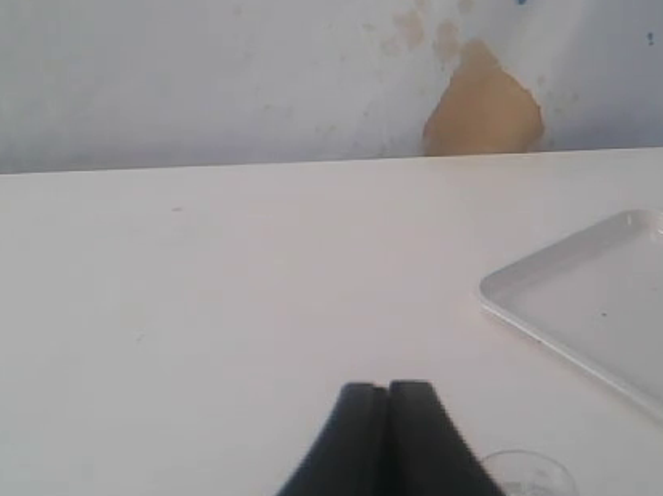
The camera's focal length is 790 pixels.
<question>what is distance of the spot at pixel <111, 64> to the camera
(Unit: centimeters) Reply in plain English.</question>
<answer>Along the camera's viewing axis, the spot at pixel <111, 64> is 72.7 centimeters out.</answer>
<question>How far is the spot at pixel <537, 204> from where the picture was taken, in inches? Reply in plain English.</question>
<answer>Along the camera's viewing axis, the spot at pixel <537, 204> is 24.1 inches out.</answer>
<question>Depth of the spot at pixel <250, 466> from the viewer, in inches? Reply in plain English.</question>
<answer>The camera sees the spot at pixel <250, 466> at a depth of 15.2 inches.</answer>
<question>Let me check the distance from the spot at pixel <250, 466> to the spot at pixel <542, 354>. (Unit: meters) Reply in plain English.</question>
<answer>Measured point to point, the spot at pixel <250, 466> and the spot at pixel <542, 354> are 0.171 meters apart.</answer>
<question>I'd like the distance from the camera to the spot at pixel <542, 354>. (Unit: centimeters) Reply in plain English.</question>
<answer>The depth of the spot at pixel <542, 354> is 44.0 centimeters.</answer>
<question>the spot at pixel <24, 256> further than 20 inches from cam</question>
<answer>Yes</answer>
